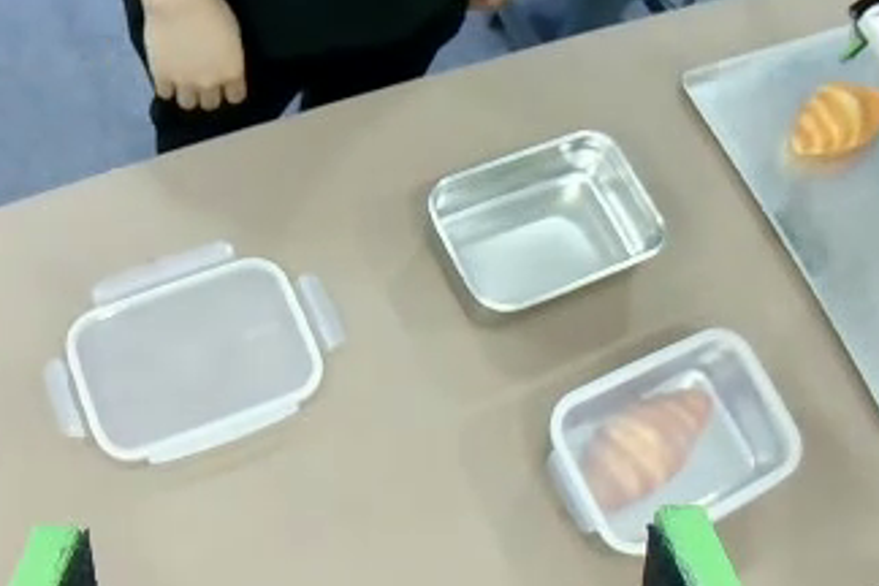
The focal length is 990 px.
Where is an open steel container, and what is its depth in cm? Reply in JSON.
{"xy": [549, 221], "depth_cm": 85.9}
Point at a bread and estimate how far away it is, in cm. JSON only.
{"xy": [836, 123], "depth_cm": 89.4}
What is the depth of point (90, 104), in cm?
192.0
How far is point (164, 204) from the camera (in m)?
0.826
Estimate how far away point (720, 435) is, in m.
0.781
